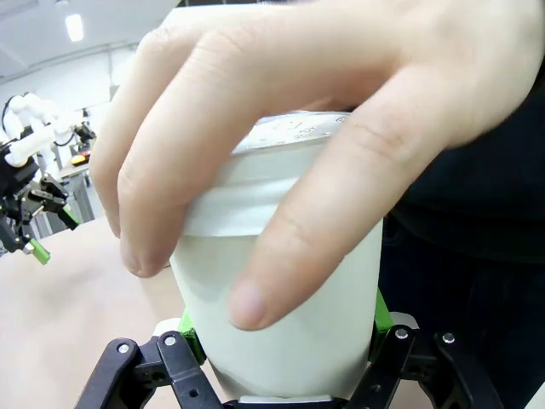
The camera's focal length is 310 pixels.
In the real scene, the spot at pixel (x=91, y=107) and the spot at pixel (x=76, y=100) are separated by 354 mm, point to point.
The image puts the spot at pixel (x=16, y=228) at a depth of 322 mm.
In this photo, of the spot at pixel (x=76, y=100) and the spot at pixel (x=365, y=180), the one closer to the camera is the spot at pixel (x=365, y=180).
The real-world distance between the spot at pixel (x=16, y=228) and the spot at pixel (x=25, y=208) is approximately 33 mm.
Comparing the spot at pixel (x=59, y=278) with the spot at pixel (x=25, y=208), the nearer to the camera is the spot at pixel (x=25, y=208).
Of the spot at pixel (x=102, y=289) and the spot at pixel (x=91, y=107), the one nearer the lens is the spot at pixel (x=102, y=289).
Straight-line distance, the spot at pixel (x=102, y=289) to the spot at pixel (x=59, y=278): 138 mm.
